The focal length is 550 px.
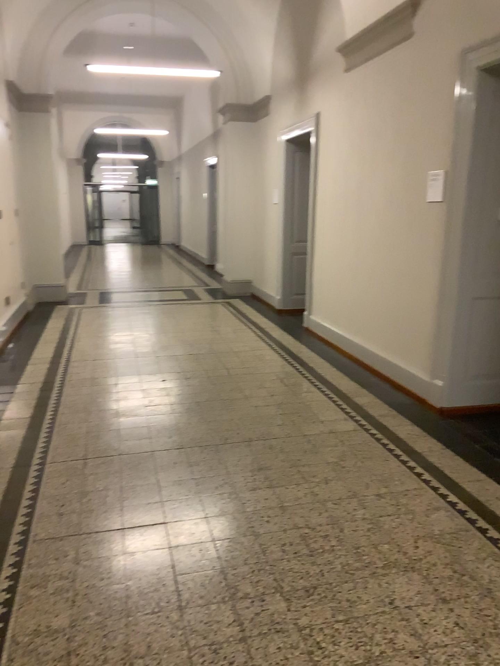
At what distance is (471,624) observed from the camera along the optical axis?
2.04 metres

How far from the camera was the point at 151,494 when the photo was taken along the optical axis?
2928mm

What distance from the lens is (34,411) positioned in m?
4.11

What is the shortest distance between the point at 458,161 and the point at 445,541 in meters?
2.51

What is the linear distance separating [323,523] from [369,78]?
4.01 m

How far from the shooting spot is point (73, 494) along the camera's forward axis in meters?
2.92

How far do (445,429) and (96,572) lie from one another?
2498 millimetres

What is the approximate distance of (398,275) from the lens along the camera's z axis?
4.67 metres

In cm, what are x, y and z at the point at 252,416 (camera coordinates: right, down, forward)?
(3, 66, 403)

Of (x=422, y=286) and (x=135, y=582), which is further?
(x=422, y=286)

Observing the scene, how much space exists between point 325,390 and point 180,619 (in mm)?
2749

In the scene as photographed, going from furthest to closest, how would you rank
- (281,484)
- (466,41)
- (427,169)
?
1. (427,169)
2. (466,41)
3. (281,484)

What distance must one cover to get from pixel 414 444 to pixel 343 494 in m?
0.82

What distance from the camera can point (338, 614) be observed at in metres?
2.08

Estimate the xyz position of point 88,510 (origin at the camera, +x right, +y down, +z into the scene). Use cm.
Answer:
(-81, 93, 277)

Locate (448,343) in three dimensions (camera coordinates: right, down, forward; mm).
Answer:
(1423, 127, 3945)

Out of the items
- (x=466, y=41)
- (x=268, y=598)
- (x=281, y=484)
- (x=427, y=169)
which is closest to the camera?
(x=268, y=598)

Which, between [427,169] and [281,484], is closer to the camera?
[281,484]

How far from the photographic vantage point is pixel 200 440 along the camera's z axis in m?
3.62

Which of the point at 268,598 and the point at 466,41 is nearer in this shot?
the point at 268,598

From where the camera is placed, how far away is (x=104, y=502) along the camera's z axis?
9.32ft

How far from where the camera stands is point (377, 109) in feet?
16.0

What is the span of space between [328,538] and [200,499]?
706mm
